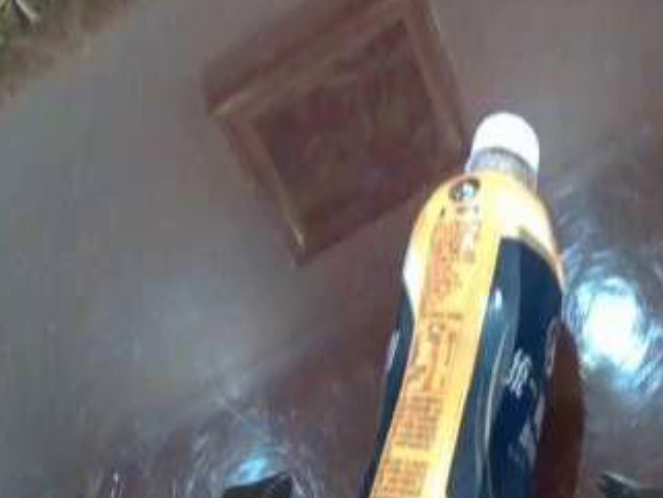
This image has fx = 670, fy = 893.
Q: Compute the depth of the surface at [335, 277] in camera coordinates. Answer in metres. Leave out the unit.
A: 0.367
Q: From the camera's point of view, which is nearer: the surface at [246, 60] or the surface at [116, 354]?
A: surface at [116, 354]
Q: I need to know if the surface at [368, 3] is closer than 0.2 meters to the camera. Yes or no?
A: No.
Q: What's the range from the camera to the surface at [172, 430]? Answer in metres. Leave out the unit.
A: 0.364
